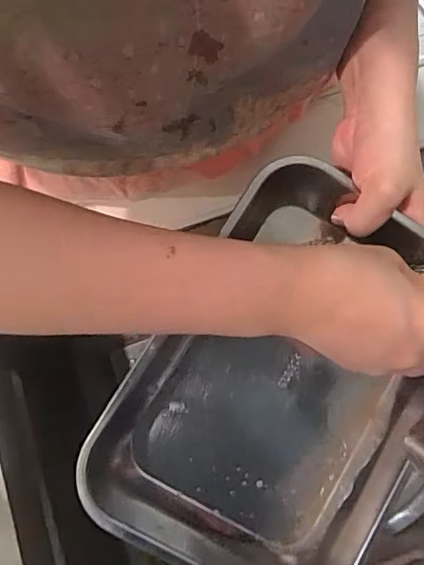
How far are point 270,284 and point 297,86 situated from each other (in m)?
0.16

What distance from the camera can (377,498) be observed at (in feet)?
1.09

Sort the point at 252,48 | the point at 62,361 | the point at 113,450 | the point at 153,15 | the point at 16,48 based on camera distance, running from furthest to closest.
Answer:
1. the point at 62,361
2. the point at 113,450
3. the point at 252,48
4. the point at 153,15
5. the point at 16,48

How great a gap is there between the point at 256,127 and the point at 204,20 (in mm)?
102

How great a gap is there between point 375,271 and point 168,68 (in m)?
0.16

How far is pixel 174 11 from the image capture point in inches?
9.36

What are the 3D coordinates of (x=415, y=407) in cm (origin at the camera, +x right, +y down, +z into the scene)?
(14.2, 8.6, 32.9)

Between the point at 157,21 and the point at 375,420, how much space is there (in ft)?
0.94

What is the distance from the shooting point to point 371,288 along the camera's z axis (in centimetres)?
26.4

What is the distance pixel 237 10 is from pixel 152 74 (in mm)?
56

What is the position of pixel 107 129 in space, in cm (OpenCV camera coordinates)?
(-5.7, -8.8, 28.5)

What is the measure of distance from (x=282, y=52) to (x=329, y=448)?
0.27 m

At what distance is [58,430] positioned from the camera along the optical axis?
609 mm

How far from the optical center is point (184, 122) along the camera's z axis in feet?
1.00

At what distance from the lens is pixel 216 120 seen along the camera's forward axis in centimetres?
32.0

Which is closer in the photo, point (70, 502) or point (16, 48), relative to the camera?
point (16, 48)

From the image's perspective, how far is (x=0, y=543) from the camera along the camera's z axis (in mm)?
482

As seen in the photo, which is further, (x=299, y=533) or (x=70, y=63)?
(x=299, y=533)

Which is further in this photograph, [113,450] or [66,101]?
[113,450]

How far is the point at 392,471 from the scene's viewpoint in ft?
1.09

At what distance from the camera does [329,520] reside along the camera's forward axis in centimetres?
34.0

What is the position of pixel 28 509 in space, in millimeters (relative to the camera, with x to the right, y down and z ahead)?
(-168, 214, 515)

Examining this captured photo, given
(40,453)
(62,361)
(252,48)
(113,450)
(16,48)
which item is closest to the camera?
(16,48)
